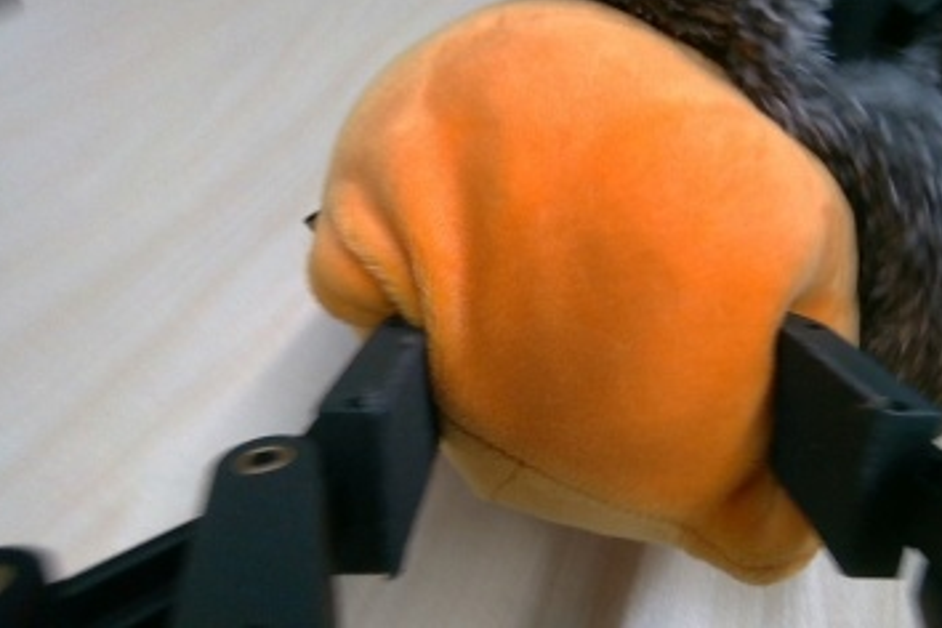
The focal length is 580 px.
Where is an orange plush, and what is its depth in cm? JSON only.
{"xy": [586, 219], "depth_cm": 7.9}
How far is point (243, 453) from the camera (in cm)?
6.4
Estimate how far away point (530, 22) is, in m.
0.083
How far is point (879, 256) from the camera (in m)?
0.097
